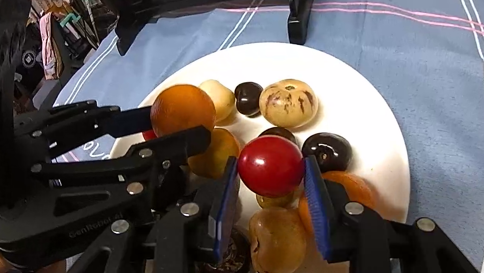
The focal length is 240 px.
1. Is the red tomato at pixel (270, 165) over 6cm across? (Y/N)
N
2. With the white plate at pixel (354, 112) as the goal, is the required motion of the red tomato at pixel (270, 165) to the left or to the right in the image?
right
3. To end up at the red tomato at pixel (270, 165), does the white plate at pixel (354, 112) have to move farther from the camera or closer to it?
closer
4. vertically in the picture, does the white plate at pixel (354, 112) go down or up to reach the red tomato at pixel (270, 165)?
down
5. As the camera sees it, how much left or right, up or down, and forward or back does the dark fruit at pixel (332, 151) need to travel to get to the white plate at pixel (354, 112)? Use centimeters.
right: 2.3cm, up: 2.4cm, forward: 2.5cm
